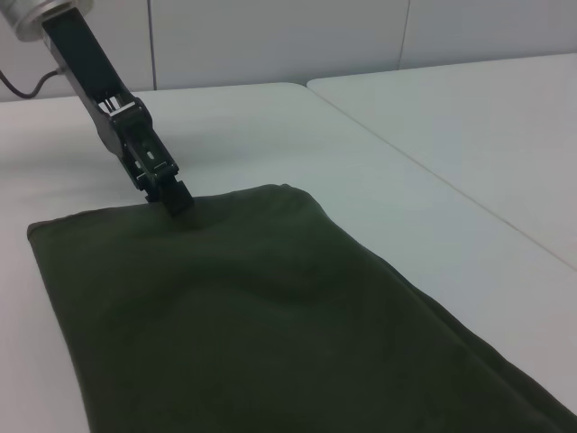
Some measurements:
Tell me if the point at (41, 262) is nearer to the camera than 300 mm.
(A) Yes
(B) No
B
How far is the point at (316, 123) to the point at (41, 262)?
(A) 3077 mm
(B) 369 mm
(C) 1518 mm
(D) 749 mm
B
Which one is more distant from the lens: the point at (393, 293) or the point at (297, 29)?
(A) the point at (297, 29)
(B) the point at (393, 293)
A
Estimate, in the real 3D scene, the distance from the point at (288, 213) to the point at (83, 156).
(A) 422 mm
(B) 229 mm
B
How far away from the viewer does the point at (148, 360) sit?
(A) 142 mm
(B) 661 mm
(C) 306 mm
C
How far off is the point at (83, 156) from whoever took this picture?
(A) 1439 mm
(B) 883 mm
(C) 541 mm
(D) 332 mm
C
